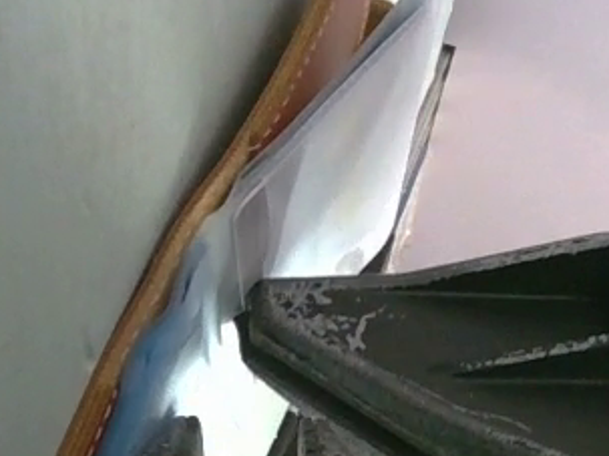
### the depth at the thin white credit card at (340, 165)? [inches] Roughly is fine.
around 7in

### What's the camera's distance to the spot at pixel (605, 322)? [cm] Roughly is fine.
around 17cm

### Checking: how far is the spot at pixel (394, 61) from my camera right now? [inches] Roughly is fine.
around 7in

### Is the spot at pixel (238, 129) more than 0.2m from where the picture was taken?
nope

